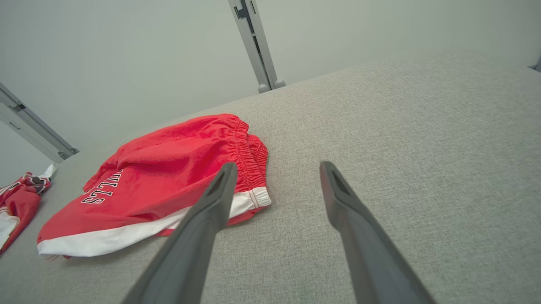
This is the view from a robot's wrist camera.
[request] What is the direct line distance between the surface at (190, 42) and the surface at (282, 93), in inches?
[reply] around 19.0 in
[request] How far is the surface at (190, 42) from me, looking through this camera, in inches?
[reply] around 27.9 in
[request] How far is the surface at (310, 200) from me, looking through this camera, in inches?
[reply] around 8.6 in
